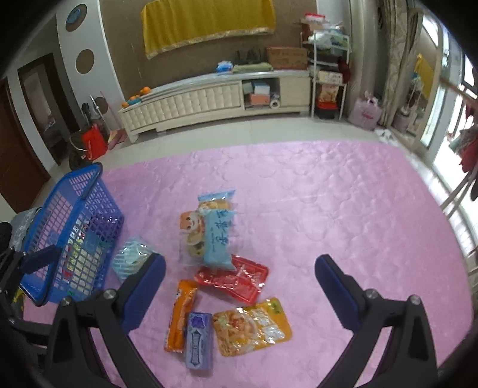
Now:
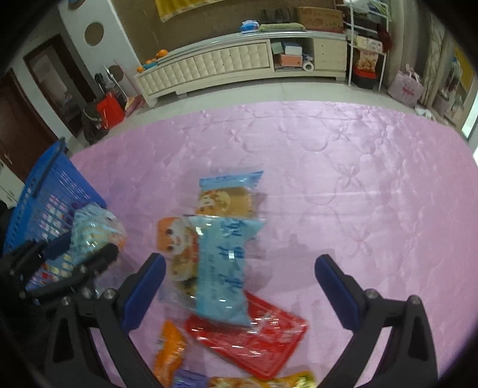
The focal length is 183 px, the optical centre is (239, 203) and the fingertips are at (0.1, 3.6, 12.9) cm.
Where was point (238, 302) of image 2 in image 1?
[227, 252]
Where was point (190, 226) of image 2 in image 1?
[200, 214]
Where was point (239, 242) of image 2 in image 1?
[225, 219]
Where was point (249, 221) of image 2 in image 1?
[230, 211]
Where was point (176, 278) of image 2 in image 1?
[191, 243]
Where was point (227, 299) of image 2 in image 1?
[221, 250]
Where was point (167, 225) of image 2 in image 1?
[186, 215]
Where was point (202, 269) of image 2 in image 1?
[206, 236]
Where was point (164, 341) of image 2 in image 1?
[180, 291]
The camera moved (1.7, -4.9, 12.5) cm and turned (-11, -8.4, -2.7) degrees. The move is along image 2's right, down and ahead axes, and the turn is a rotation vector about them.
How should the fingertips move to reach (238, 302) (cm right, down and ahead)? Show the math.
Match in image 1: (227, 252)
Lens distortion: too large to triangulate
Estimated depth ≈ 11.5 cm
Right of the camera ≈ -0.1 cm
Down from the camera ≈ 7.0 cm
Offset = (right, down, depth) - fingertips = (-0.1, 7.0, 11.5) - (0.1, 3.6, 12.9) = (-0.2, 3.4, -1.4) cm
Between the fingers? no
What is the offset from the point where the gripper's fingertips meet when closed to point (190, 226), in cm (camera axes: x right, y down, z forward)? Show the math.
Match in image 1: (200, 214)
Lens distortion: small
Corrected for the turn = (200, 214) rotated by (11, 8.4, 2.7) degrees = (228, 178)
Disparity in y = 178 - 226 = -48 px
Pixels from centre = 178 - 203 = -25 px
Depth = (focal length · move down - pixels from centre · move ahead) / disparity = (183 · (-4.9) - (-25) · 12.5) / (-48) = (-896.7 - (-312.5)) / (-48) = -584.2 / (-48) = 12.2 cm
Right of the camera = (x - centre x) · depth / focal length = (190 - 239) · 12.2 / 183 = -3.3 cm
Down from the camera = (y - centre y) · depth / focal length = (226 - 203) · 12.2 / 183 = 1.5 cm
Offset = (right, down, depth) - fingertips = (-3.3, 1.5, 12.2) - (0.1, 3.6, 12.9) = (-3.4, -2.1, -0.7) cm
Between the fingers? no
